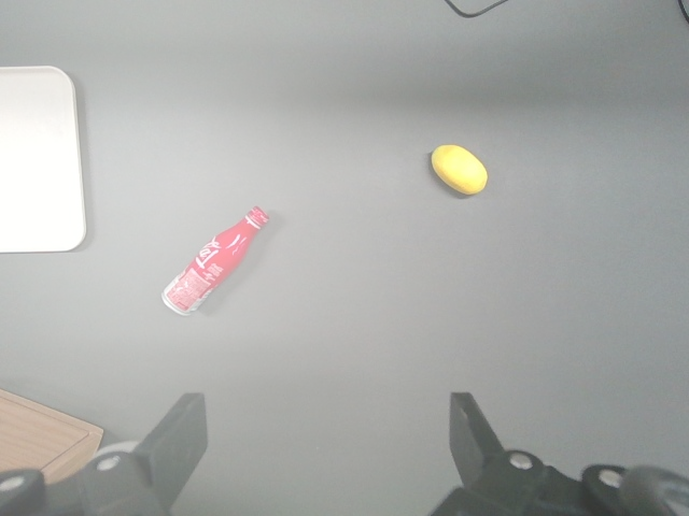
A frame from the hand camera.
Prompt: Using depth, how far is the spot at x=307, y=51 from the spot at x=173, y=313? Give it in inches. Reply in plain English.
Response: A string stretched from the spot at x=307, y=51 to the spot at x=173, y=313 would measure 15.7 inches.

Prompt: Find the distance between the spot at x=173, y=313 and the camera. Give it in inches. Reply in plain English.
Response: The distance from the camera to the spot at x=173, y=313 is 23.6 inches.

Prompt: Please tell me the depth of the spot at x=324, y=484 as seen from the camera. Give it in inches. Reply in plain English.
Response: The spot at x=324, y=484 lies at roughly 25.0 inches from the camera.

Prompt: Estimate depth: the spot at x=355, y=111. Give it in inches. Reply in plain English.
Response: The depth of the spot at x=355, y=111 is 22.5 inches.

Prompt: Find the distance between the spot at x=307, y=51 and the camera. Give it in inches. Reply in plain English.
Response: The camera is separated from the spot at x=307, y=51 by 22.1 inches.

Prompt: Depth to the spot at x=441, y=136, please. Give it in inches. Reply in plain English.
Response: Measured from the camera, the spot at x=441, y=136 is 22.7 inches away.

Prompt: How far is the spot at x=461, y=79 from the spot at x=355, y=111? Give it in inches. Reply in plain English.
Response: From the spot at x=461, y=79 to the spot at x=355, y=111 it is 5.8 inches.

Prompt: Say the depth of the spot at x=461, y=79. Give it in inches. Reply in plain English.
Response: Looking through the camera, the spot at x=461, y=79 is about 22.4 inches away.

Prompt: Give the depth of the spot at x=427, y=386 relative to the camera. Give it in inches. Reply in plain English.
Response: In camera coordinates, the spot at x=427, y=386 has a depth of 24.3 inches.

